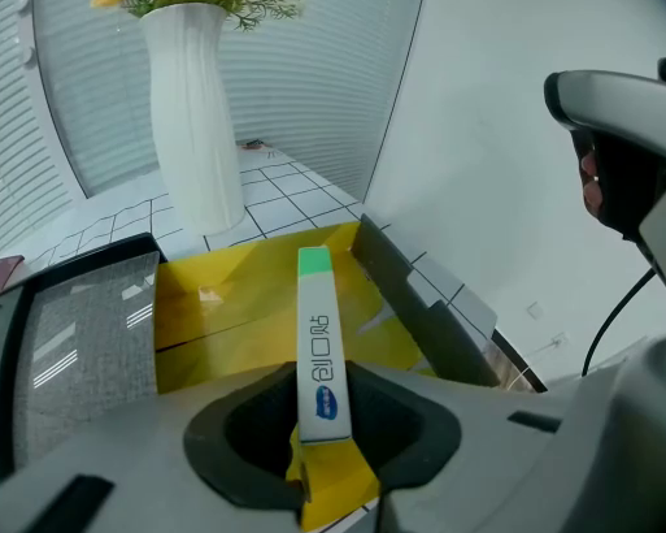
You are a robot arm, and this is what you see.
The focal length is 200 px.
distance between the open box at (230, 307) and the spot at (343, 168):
80.2 cm
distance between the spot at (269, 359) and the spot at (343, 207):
24.3 cm
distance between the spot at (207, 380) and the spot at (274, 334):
6.4 cm
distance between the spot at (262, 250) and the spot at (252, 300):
4.7 cm
